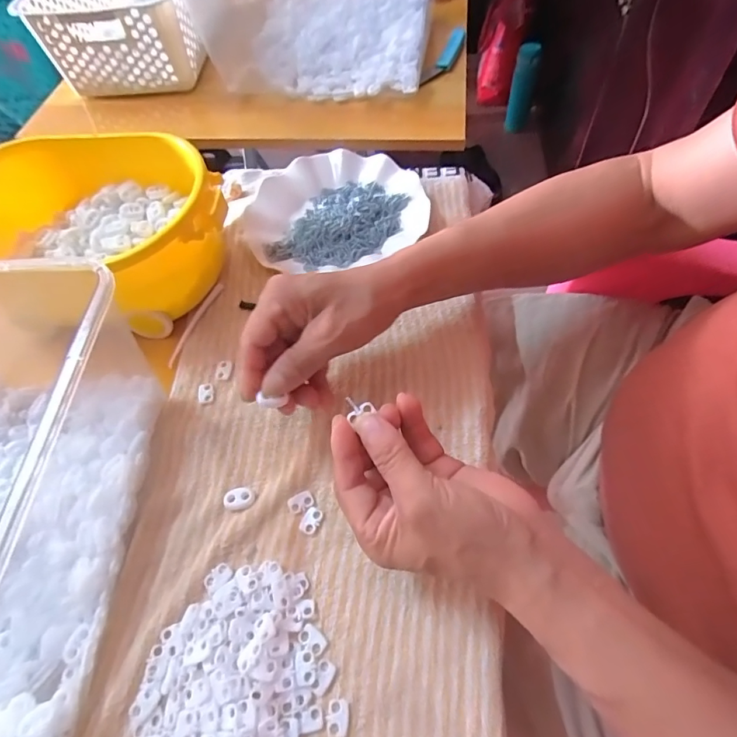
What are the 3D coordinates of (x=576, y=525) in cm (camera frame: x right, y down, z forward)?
(18.5, 13.9, 41.2)

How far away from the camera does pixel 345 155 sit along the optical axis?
0.51 metres

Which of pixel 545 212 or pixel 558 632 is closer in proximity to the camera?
pixel 558 632

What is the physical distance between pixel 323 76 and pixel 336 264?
354 mm

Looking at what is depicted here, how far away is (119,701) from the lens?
11.32 inches

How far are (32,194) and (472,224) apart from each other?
16.34 inches

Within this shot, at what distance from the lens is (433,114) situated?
1.961 feet

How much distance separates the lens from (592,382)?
1.498 feet

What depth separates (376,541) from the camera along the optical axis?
266 mm

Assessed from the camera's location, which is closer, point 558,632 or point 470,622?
point 558,632

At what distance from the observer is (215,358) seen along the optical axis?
1.352 feet

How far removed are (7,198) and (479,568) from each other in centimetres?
51.6

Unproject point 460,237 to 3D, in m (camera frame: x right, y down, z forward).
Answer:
(0.069, -0.098, 0.346)

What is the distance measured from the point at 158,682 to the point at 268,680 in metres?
0.07

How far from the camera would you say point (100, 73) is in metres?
0.62

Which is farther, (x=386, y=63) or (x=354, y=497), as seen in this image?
(x=386, y=63)

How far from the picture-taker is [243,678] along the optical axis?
11.14 inches

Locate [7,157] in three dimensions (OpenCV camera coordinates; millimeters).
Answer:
(-324, -190, 420)

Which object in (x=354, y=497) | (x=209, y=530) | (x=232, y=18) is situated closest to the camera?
(x=354, y=497)

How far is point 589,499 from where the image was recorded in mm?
394

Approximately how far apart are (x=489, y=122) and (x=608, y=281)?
120.4 cm

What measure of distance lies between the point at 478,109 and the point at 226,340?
4.568 ft

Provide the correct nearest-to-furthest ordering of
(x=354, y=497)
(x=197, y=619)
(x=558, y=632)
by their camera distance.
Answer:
(x=558, y=632), (x=354, y=497), (x=197, y=619)
